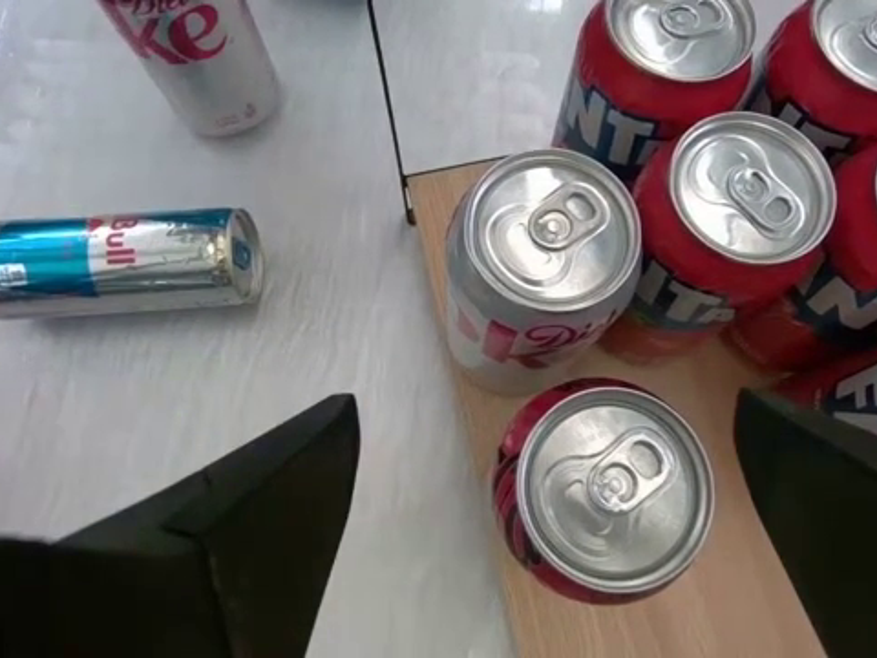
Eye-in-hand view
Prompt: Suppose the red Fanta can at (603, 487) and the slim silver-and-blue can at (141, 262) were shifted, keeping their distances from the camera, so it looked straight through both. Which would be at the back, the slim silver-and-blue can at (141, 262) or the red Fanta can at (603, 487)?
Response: the slim silver-and-blue can

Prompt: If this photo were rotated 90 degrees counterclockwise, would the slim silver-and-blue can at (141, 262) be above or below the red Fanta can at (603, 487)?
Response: below

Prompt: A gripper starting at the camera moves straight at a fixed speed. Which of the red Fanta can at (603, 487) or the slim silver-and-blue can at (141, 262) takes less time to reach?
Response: the red Fanta can

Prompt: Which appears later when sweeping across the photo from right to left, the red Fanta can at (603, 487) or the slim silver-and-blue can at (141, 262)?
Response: the slim silver-and-blue can

